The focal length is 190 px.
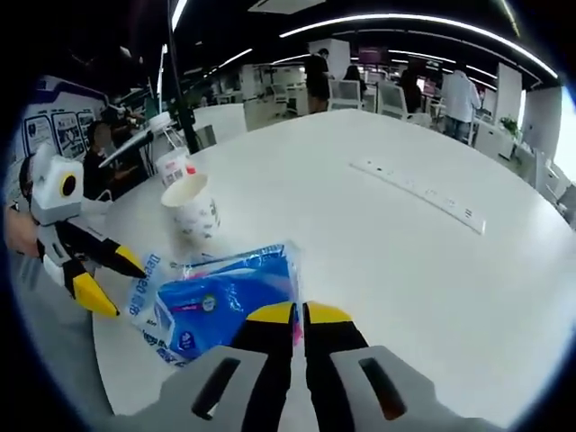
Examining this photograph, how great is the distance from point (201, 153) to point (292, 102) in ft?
13.631

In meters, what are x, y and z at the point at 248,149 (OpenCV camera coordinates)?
(-0.130, -0.189, 0.485)

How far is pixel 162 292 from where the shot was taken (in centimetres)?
13.1

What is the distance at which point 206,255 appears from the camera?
0.664 feet

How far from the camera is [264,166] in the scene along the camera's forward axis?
390 mm

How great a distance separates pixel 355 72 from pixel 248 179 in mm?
2759

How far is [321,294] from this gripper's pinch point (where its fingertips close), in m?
0.051

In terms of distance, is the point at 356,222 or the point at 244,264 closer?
the point at 244,264

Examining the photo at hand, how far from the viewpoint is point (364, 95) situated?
226.3 centimetres

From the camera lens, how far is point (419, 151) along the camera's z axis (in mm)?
417

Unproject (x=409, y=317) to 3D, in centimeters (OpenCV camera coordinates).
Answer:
(10.8, 9.4, 14.0)

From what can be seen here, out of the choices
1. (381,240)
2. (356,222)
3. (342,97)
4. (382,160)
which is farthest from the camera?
(342,97)

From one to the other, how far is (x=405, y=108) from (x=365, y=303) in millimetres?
2392

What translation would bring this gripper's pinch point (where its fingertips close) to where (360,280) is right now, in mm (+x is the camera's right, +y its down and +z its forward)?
(54, 7, 53)

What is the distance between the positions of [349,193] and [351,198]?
1.5 cm

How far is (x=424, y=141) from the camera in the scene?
0.481 meters

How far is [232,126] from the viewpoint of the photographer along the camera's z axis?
177.1 cm

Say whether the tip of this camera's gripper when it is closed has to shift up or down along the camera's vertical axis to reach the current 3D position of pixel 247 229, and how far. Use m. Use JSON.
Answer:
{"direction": "up", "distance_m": 0.041}

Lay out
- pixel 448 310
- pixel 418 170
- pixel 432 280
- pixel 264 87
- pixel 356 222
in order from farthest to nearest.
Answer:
pixel 264 87 > pixel 418 170 > pixel 356 222 > pixel 432 280 > pixel 448 310

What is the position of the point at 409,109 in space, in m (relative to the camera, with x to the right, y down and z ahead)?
(1.375, -1.341, 1.743)

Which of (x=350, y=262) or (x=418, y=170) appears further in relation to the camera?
(x=418, y=170)

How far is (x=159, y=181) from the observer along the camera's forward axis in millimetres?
427

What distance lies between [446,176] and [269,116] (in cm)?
445.4

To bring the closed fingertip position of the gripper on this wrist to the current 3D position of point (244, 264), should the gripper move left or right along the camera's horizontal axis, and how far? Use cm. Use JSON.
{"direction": "left", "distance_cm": 5.9}

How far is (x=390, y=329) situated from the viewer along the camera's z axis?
0.136m

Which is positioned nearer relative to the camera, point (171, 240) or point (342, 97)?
point (171, 240)

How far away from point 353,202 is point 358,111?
0.794 m
